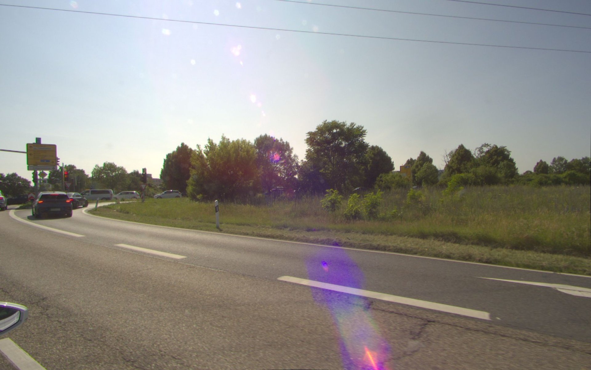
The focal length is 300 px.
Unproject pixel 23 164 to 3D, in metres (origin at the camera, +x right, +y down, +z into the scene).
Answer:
(-28.73, -2.65, 31.90)

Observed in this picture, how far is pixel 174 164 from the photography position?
56.9 m

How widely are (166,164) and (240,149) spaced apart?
3132 cm

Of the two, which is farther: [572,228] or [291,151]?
[291,151]

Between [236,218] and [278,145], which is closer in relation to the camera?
[236,218]

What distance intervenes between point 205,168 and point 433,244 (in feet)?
96.3

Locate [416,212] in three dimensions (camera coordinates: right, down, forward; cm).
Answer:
(511, 90, 1286)

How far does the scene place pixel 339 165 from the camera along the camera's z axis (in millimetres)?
36097

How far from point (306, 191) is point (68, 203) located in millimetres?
25665

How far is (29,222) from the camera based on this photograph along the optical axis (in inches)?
568

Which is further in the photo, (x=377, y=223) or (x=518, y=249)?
(x=377, y=223)

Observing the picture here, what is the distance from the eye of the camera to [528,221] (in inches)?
396

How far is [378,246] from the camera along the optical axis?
26.6 ft

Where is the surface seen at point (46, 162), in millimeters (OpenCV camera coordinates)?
(-27208, -2889, 32977)

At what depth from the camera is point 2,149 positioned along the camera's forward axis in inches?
1227

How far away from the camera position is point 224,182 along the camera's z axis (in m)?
32.6

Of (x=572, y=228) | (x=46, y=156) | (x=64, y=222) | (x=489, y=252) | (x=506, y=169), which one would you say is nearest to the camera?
(x=489, y=252)

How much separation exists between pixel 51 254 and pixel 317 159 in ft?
99.7

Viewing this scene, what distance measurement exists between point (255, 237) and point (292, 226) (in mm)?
2372

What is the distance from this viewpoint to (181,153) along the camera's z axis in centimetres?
5926

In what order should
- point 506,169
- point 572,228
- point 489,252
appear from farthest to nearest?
point 506,169
point 572,228
point 489,252

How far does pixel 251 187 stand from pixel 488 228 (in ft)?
85.8

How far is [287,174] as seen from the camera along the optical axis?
35.8m
